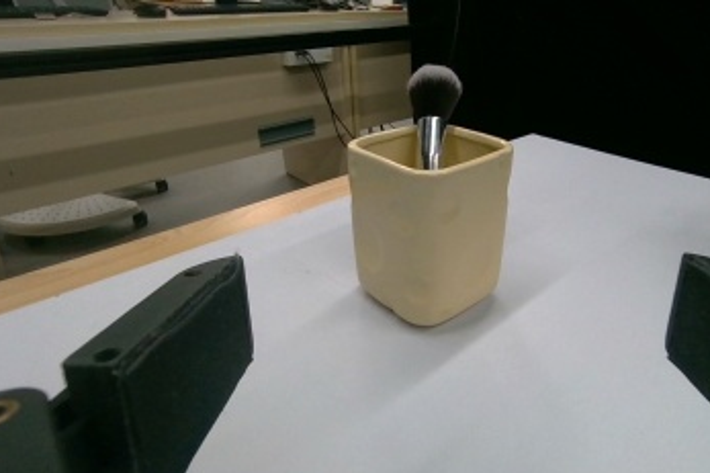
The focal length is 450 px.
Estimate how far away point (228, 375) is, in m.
0.083
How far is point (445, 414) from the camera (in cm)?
23.0
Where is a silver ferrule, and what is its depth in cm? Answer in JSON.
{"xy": [432, 125], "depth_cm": 28.9}
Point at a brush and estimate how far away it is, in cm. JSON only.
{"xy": [434, 87], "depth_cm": 28.6}
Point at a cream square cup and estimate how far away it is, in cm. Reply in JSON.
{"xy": [428, 213], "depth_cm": 23.9}
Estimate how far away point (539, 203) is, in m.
0.454
